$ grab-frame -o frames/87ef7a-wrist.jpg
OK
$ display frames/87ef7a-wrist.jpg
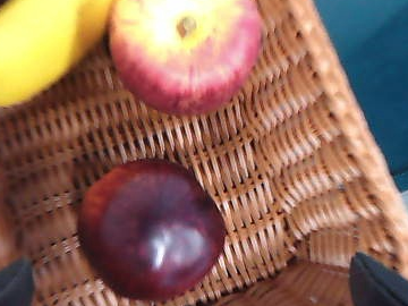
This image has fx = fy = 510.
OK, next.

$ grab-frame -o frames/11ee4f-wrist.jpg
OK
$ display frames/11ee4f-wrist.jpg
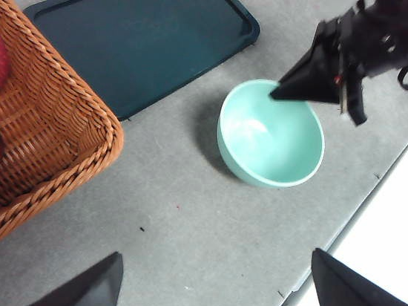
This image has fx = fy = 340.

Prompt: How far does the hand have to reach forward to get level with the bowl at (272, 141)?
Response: 30.2cm

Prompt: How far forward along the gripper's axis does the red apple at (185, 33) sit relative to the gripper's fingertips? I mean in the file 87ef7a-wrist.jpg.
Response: 11.8cm

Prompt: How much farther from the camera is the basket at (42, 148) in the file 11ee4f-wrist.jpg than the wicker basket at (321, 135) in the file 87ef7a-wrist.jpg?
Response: 7.5cm

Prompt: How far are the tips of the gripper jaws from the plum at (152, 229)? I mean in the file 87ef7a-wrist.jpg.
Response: 7.8cm

